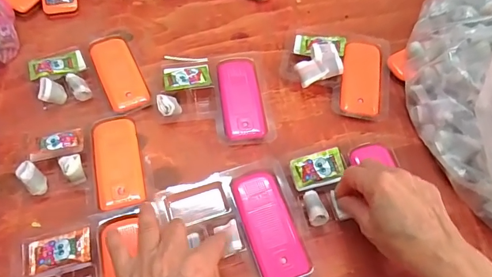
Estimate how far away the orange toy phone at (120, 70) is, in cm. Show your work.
Edges: (104, 38), (134, 109)
Actual size across the line of sight ≈ 9.2 cm
Size in pixels = √((134 - 104)² + (109 - 38)²) = 77 px
Focal length ≈ 400 px
Depth = focal length × actual size / size in pixels = 400 × 9.2 / 77 = 47.8 cm
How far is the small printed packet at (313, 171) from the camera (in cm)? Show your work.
Edges: (291, 177), (344, 161)
Actual size across the line of sight ≈ 5.4 cm
Size in pixels = √((344 - 291)² + (177 - 161)²) = 55 px
Depth = focal length × actual size / size in pixels = 400 × 5.4 / 55 = 39.3 cm
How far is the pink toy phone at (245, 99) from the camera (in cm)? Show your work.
Edges: (235, 58), (247, 139)
Actual size across the line of sight ≈ 9.5 cm
Size in pixels = √((247 - 235)² + (139 - 58)²) = 82 px
Depth = focal length × actual size / size in pixels = 400 × 9.5 / 82 = 46.3 cm
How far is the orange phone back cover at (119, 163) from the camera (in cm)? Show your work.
Edges: (111, 118), (124, 207)
Actual size across the line of sight ≈ 9.2 cm
Size in pixels = √((124 - 111)² + (207 - 118)²) = 90 px
Depth = focal length × actual size / size in pixels = 400 × 9.2 / 90 = 40.9 cm
